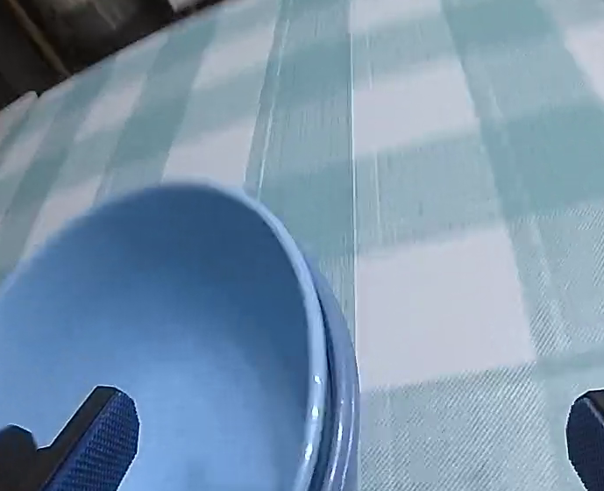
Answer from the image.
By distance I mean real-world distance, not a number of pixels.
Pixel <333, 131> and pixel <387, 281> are 126 mm apart.
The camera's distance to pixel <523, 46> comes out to 314 mm.
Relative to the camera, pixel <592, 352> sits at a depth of 186 mm.
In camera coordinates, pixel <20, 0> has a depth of 1766 mm.
